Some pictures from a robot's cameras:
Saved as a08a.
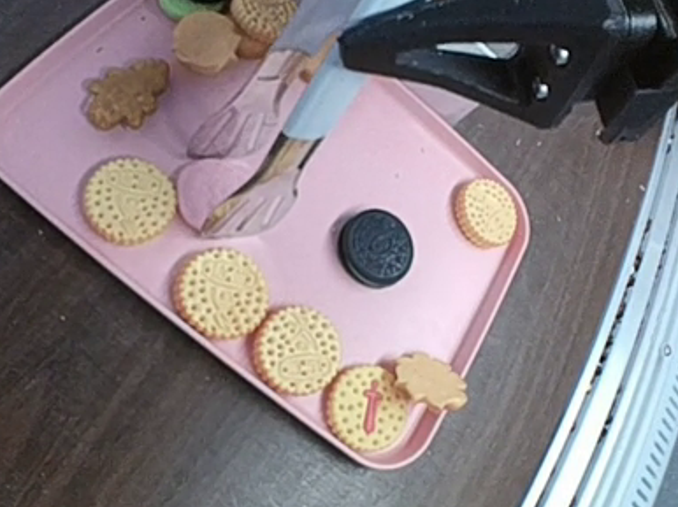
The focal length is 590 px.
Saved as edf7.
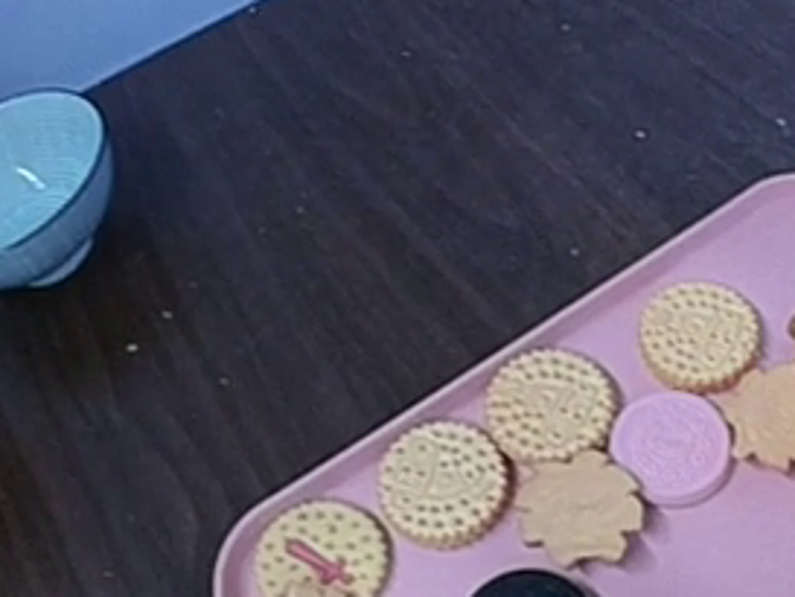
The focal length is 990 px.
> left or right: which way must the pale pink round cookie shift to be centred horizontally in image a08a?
Right.
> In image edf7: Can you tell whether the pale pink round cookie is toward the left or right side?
Right.
